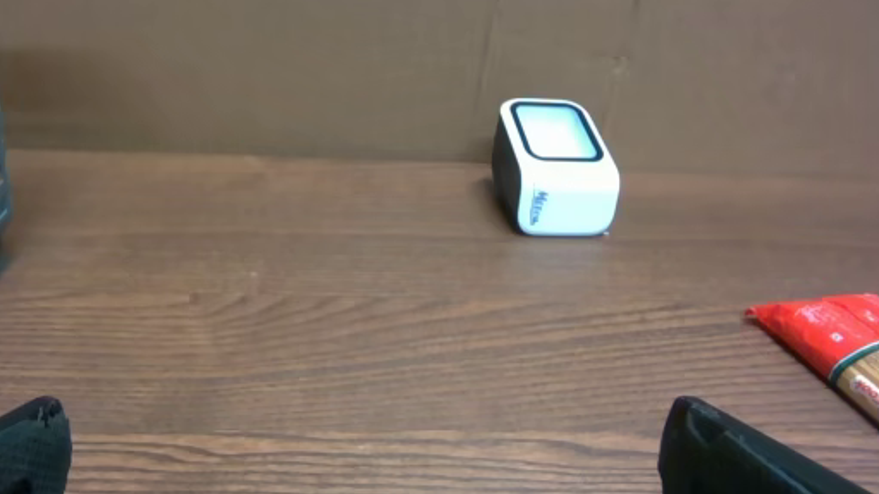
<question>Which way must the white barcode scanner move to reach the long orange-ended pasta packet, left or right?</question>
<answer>right</answer>
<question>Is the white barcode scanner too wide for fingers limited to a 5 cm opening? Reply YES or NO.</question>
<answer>YES</answer>
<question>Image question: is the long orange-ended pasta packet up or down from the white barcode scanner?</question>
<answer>down</answer>
